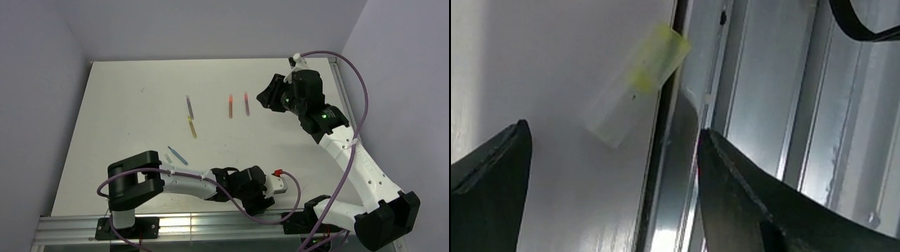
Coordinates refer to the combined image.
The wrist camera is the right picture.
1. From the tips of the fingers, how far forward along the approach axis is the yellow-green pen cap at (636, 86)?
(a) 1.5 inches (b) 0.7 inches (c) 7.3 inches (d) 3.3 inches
b
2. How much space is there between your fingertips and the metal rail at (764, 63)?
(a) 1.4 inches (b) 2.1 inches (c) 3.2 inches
b
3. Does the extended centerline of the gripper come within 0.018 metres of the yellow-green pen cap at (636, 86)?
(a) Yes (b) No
a
